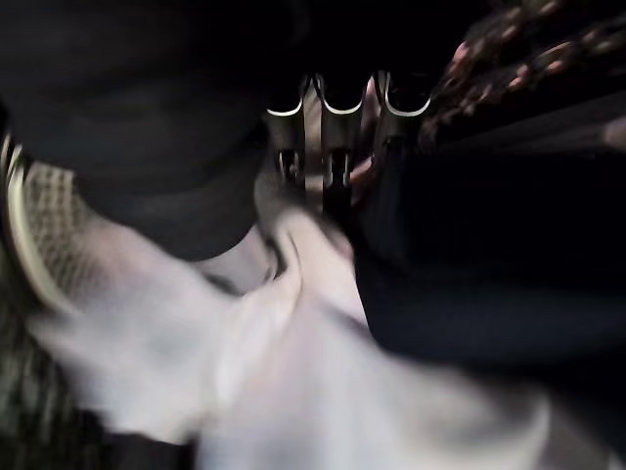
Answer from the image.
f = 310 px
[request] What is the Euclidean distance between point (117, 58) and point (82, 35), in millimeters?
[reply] ~7 mm
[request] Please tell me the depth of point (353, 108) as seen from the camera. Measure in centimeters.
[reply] Estimated at 9.1 cm.
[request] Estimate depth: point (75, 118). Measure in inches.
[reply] Somewhere near 3.1 in.
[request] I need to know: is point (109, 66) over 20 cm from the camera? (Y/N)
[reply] N
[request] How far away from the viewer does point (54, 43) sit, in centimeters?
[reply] Maybe 6.1 cm.
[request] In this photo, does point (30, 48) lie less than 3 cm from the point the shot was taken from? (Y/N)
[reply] N
